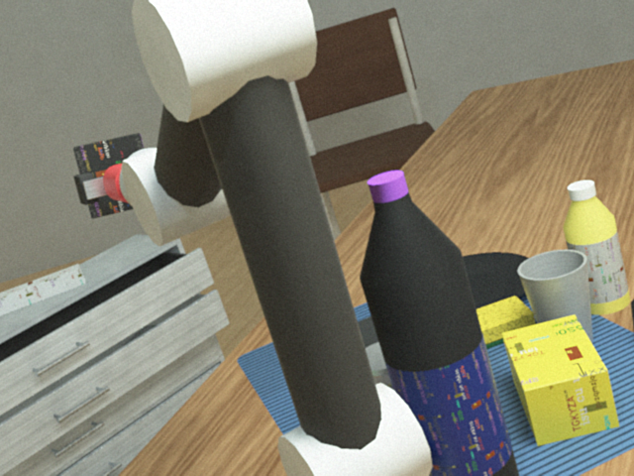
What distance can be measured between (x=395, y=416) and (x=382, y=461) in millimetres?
37

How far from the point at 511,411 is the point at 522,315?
0.531 ft

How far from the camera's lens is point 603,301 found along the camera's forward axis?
104.0cm

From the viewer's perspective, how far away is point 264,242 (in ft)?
2.018

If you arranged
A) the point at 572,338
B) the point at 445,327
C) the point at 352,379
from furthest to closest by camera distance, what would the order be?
the point at 572,338, the point at 445,327, the point at 352,379

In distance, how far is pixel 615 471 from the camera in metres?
0.781

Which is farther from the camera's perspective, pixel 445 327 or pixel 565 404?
pixel 565 404

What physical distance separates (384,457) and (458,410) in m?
0.091

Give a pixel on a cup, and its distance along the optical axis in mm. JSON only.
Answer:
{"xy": [558, 290], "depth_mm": 951}

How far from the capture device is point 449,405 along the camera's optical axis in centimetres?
73.6

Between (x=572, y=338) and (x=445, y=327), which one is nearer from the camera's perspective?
(x=445, y=327)

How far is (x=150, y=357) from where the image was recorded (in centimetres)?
199.5

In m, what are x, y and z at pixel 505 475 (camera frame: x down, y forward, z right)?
(0.208, 0.773, 0.165)

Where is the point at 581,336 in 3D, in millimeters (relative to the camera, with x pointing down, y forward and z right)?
(99, 887, 267)

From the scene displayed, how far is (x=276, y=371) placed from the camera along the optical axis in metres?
1.162

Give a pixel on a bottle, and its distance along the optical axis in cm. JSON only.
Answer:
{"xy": [433, 335], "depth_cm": 71.5}

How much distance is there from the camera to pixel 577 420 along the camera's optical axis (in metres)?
0.836

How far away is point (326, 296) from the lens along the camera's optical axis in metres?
0.635

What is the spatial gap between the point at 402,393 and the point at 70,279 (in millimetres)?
1422

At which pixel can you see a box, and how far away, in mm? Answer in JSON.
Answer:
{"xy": [560, 381], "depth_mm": 824}
